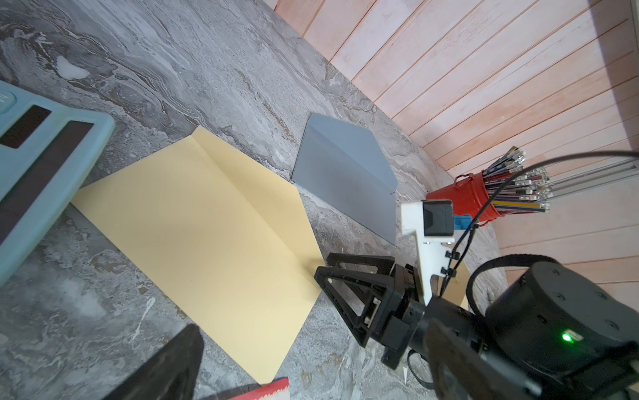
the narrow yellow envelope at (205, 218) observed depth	216 millimetres.
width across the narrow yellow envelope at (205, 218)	216 millimetres.
